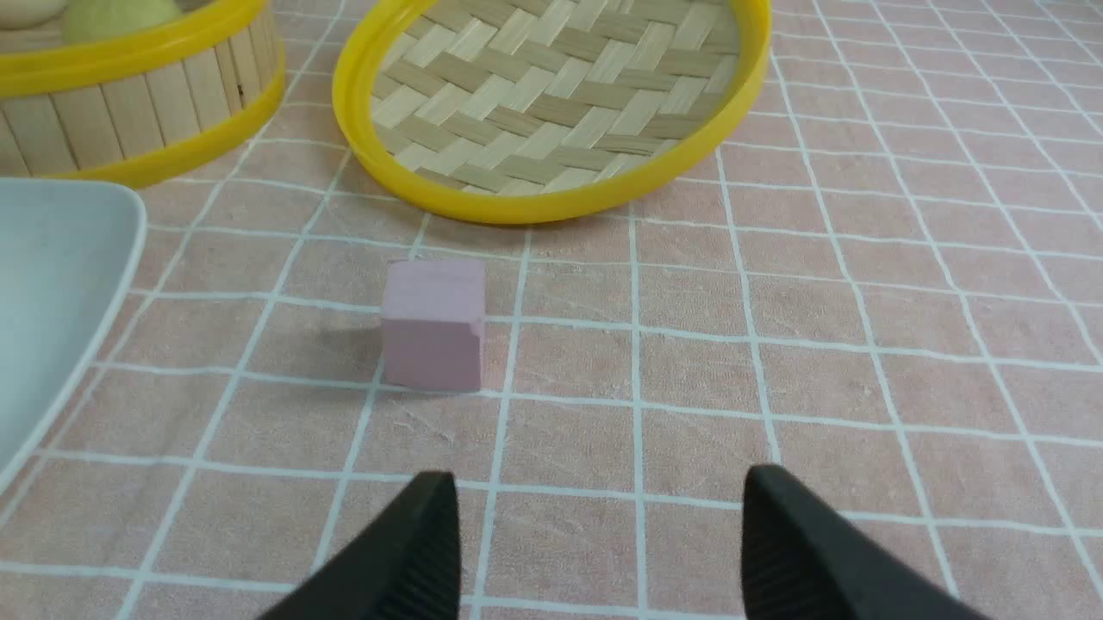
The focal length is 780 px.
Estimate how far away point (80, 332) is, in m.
0.284
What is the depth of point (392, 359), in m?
0.278
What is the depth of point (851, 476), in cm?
26.9
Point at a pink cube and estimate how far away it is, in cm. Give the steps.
Location: (434, 294)
Edges: (433, 260), (433, 389)
Size in pixels = 389 - 260 = 129 px
True size ≈ 4.7 cm
Depth = focal length * true size / size in pixels = 780 * 4.7 / 129 = 28.4 cm
